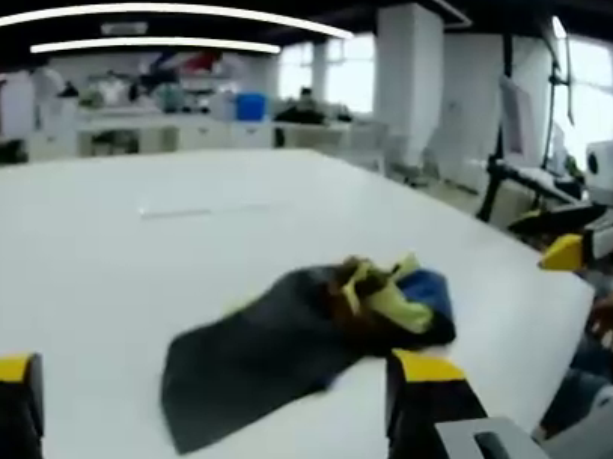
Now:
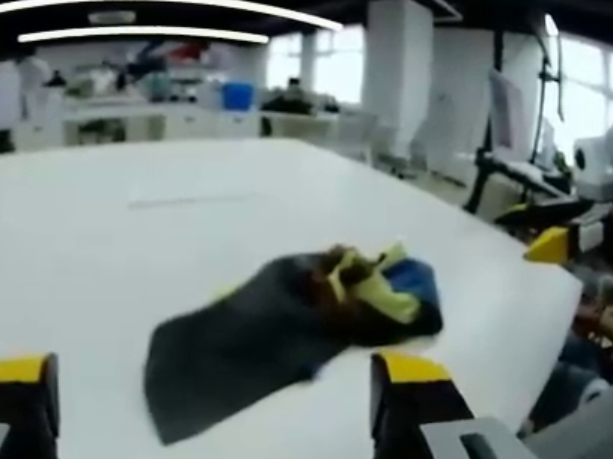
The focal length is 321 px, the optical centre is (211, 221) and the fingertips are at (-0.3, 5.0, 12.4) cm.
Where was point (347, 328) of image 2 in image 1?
[361, 339]
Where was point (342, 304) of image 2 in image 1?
[357, 316]
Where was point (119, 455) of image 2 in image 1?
out of view
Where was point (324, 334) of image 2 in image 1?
[339, 345]
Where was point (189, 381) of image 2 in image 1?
[205, 392]
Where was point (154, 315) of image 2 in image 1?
[169, 327]
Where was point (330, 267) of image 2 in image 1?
[345, 279]
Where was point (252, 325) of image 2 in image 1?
[267, 338]
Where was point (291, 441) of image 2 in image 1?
[306, 451]
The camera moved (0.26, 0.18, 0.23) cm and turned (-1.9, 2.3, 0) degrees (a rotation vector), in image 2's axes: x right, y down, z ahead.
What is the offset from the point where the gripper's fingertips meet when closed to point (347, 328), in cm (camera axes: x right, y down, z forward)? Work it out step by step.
Same point in image 1: (361, 339)
Lens distortion: too large to triangulate
Depth by eye: about 25.2 cm
Right of the camera: about 11.9 cm
Down from the camera: about 9.4 cm
From the fingertips = (right, down, depth) - fingertips = (11.9, 9.4, 25.2) - (-0.3, 5.0, 12.4) = (12.2, 4.4, 12.8) cm
Between the fingers? no
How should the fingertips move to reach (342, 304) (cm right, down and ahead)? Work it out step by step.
Same point in image 1: (357, 316)
Lens distortion: too large to triangulate
Depth by eye: about 25.7 cm
Right of the camera: about 11.5 cm
Down from the camera: about 7.3 cm
From the fingertips = (right, down, depth) - fingertips = (11.5, 7.3, 25.7) - (-0.3, 5.0, 12.4) = (11.8, 2.3, 13.3) cm
Between the fingers? no
